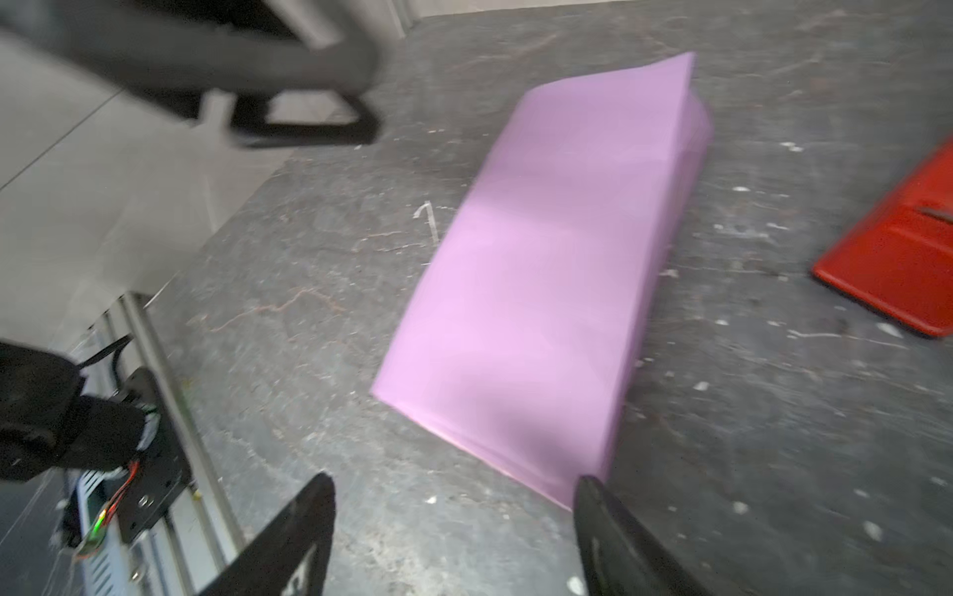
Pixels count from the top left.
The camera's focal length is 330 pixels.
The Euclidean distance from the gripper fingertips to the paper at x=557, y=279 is 125 millimeters.
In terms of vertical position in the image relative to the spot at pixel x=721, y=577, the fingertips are further up.
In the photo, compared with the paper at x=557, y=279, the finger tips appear lower.
